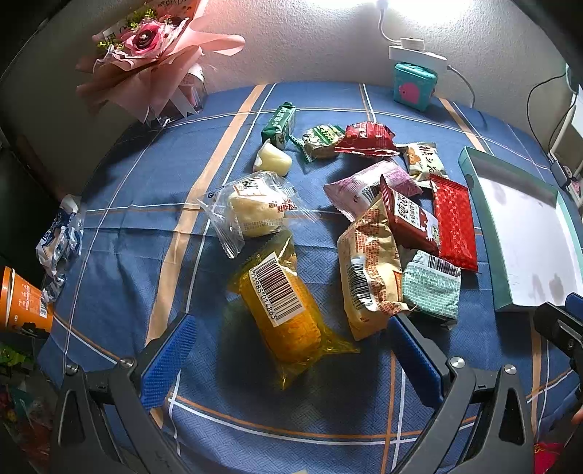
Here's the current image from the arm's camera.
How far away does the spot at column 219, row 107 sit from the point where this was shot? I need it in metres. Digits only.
0.388

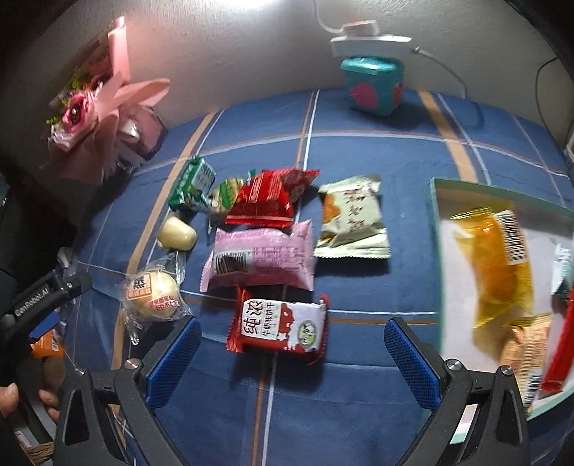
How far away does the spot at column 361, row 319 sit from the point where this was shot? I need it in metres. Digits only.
0.169

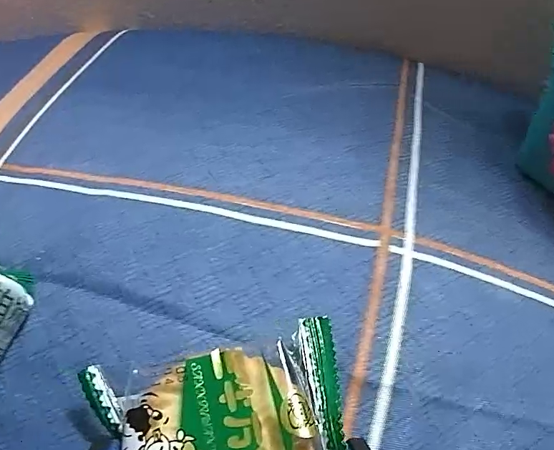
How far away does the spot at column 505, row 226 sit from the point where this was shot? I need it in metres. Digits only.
0.177

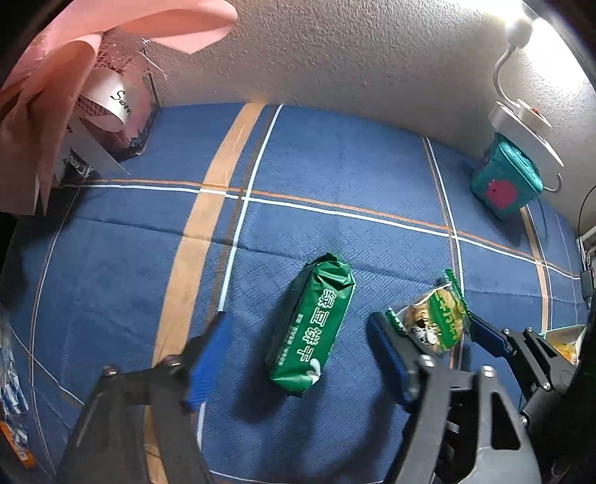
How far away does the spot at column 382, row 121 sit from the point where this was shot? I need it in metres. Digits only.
0.248

